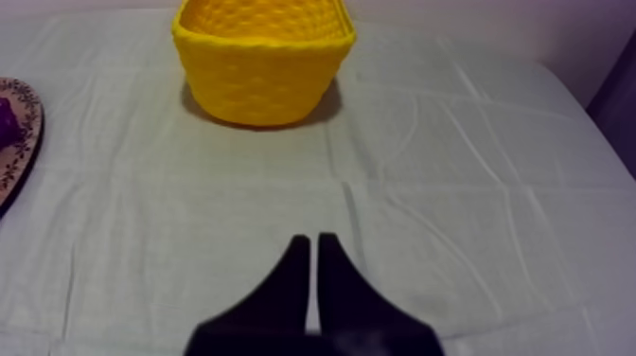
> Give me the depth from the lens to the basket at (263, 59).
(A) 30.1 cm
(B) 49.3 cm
A
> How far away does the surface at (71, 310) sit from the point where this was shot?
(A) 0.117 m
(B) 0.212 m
B
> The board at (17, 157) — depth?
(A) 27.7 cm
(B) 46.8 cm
A
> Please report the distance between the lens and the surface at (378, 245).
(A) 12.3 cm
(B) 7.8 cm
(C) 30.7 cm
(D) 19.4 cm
C
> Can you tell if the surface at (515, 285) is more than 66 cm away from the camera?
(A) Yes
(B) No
B
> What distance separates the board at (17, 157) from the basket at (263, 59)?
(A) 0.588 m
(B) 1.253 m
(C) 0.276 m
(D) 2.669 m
C
